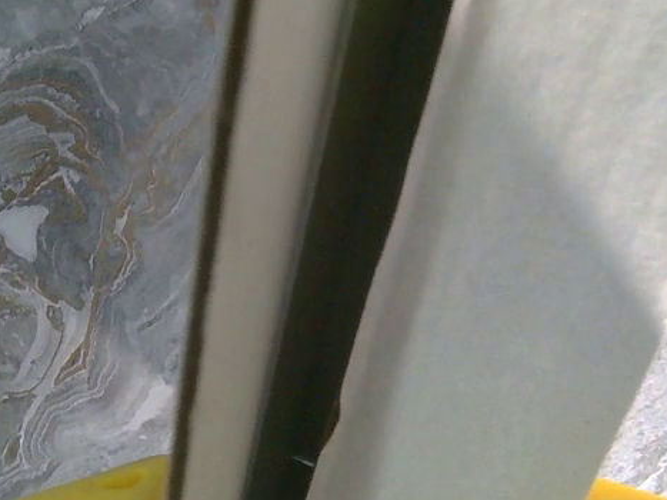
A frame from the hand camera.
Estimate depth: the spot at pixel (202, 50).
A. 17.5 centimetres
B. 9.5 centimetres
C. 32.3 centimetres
A. 17.5 centimetres
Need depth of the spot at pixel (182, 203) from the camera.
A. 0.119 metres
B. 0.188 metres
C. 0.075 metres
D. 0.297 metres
B. 0.188 metres
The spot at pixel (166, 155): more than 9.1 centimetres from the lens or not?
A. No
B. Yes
B. Yes
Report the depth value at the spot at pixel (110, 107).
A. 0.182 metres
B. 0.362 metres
A. 0.182 metres
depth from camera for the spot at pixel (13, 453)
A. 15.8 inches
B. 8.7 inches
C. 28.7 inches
B. 8.7 inches
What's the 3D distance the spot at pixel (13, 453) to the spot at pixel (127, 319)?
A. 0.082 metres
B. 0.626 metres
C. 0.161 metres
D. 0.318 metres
A. 0.082 metres
